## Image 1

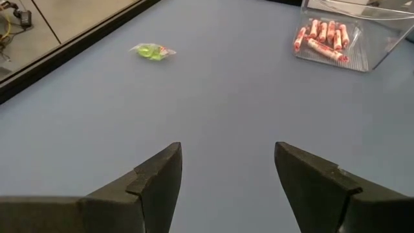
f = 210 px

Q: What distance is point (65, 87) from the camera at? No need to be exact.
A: roughly 306 mm
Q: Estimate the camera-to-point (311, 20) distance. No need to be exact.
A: roughly 449 mm
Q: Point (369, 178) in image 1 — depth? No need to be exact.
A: roughly 220 mm
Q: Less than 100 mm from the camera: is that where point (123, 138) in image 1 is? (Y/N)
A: N
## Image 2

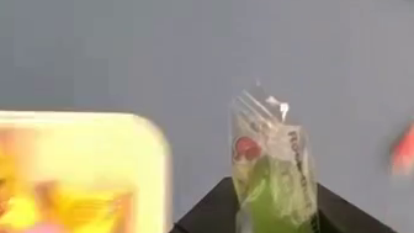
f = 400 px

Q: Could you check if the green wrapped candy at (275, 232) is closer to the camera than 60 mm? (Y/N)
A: N
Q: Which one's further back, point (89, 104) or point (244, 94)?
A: point (244, 94)
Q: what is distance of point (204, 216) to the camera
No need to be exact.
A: roughly 79 mm
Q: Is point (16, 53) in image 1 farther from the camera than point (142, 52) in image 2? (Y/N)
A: Y
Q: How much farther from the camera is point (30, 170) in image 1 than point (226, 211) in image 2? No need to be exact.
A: 135 mm
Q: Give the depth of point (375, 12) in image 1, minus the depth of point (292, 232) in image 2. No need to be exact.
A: 187 mm
